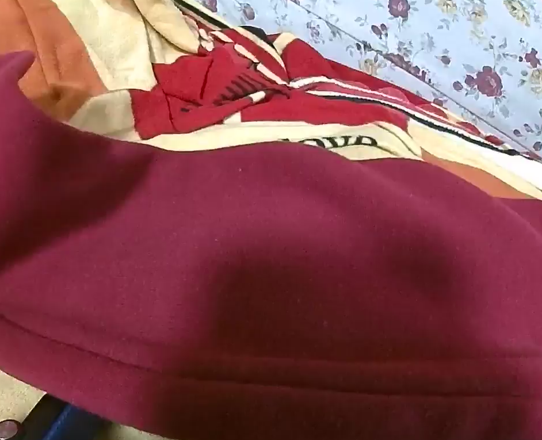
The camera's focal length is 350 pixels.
Input: Find the depth of pixel (x=122, y=111). Answer in cm. Answer in JSON.
Output: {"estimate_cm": 20.7}
Input: Is distance camera to pixel (x=41, y=303) smaller than 20 centimetres? Answer in JSON.
Output: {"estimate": true}
Input: What's the camera's distance to pixel (x=433, y=371)? Answer in cm. Answer in JSON.
Output: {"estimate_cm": 7.7}
Input: dist pixel (x=202, y=182) to pixel (x=20, y=119)? Answer in cm. Answer in JSON.
Output: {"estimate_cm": 7.6}
